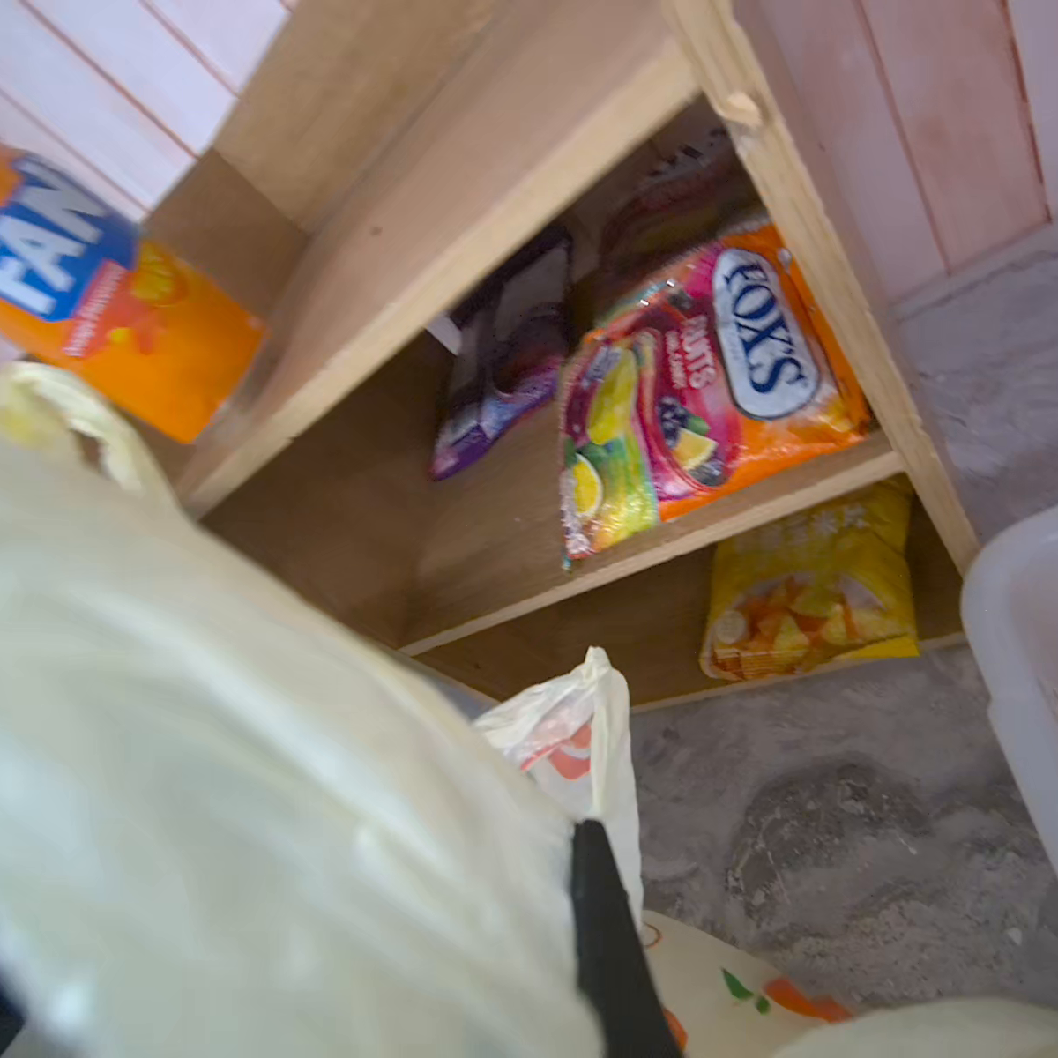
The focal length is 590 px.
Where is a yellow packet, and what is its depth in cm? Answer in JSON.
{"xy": [813, 604], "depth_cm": 34.6}
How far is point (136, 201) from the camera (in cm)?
50.0
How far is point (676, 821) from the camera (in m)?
0.387
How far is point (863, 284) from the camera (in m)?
0.167
